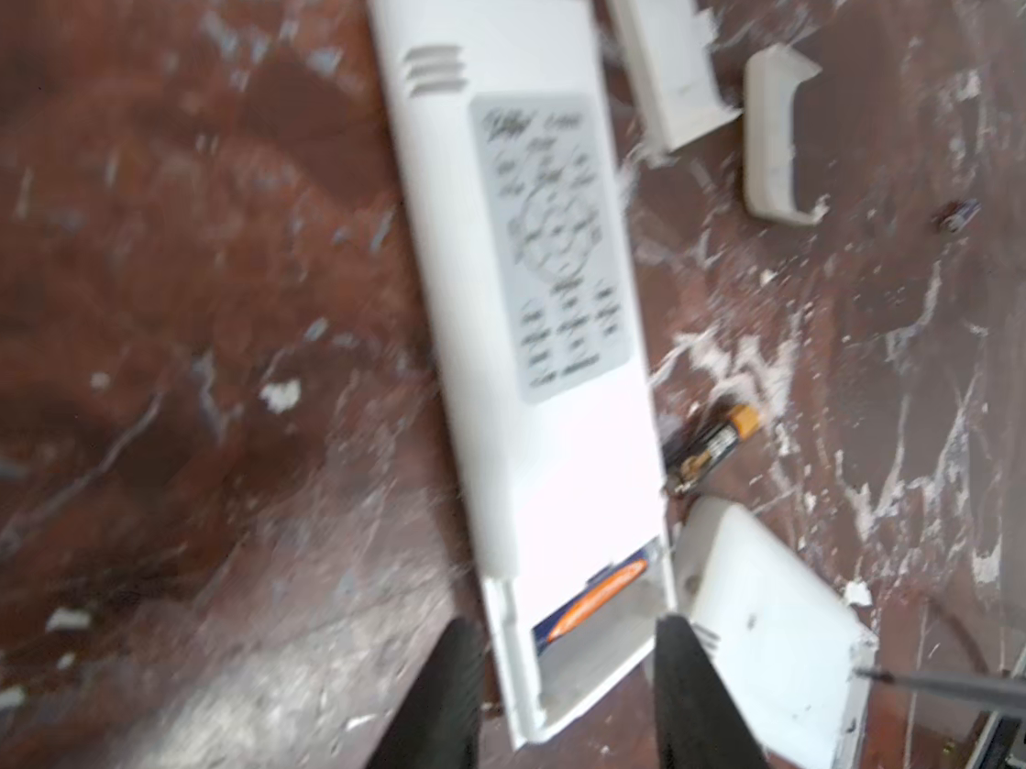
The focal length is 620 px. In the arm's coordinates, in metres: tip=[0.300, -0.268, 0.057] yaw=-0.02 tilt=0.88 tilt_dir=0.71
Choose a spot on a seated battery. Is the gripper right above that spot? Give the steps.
Seated battery: at (593, 601)
Spot straight below the gripper: (408, 575)
Gap right in the picture ≈ 0.042 m
Gap up in the picture ≈ -0.012 m
Picture right, in the arm's axes = (cos(yaw), sin(yaw)) = (cos(-0.02), sin(-0.02)) = (1.000, -0.020)
Picture up, in the arm's axes = (-sin(yaw), cos(yaw)) = (0.020, 1.000)
Move = gap right × picture right + gap up × picture up = 0.042 × (1.000, -0.020) + (-0.012) × (0.020, 1.000) = (0.042, -0.013) m
Goal = tip + move = (0.300, -0.268) + (0.042, -0.013) = (0.342, -0.281) m
Length of the move = √(0.042² + (-0.013)²) = 0.044 m
Lined up (within 0.02 m)? 0.044 ≥ 0.02, so no
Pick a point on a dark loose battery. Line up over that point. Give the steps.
Dark loose battery: at (712, 444)
Spot straight below the gripper: (408, 575)
Gap right in the picture ≈ 0.096 m
Gap up in the picture ≈ 0.018 m
Picture right, in the arm's axes = (cos(yaw), sin(yaw)) = (cos(-0.02), sin(-0.02)) = (1.000, -0.020)
Picture up, in the arm's axes = (-sin(yaw), cos(yaw)) = (0.020, 1.000)
Move = gap right × picture right + gap up × picture up = 0.096 × (1.000, -0.020) + 0.018 × (0.020, 1.000) = (0.096, 0.016) m
Goal = tip + move = (0.300, -0.268) + (0.096, 0.016) = (0.396, -0.252) m
Length of the move = √(0.096² + 0.016²) = 0.097 m
Lined up to begin with (within 0.02 m)? 0.097 ≥ 0.02, so no
